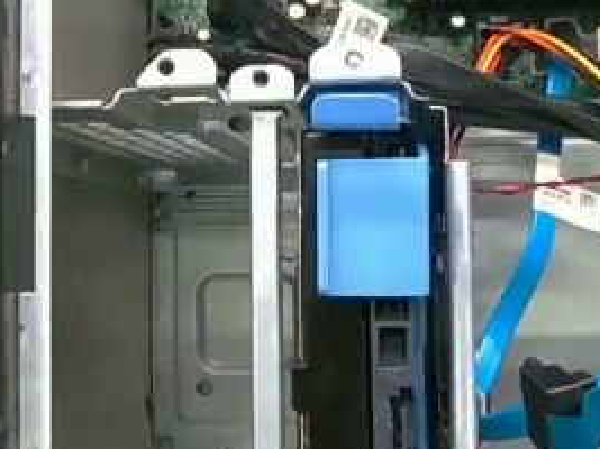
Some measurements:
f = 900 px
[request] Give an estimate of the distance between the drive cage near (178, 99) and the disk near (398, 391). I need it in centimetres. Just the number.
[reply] 7.4
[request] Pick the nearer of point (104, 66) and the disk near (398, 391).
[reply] disk near (398, 391)
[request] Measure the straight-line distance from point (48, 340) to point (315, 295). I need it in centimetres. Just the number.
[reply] 5.0
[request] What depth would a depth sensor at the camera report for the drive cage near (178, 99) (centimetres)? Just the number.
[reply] 18.6
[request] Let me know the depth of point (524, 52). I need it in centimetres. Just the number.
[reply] 27.6
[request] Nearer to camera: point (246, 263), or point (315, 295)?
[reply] point (315, 295)
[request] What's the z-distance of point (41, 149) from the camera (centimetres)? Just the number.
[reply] 16.5
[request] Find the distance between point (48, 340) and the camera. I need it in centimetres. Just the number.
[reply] 16.5
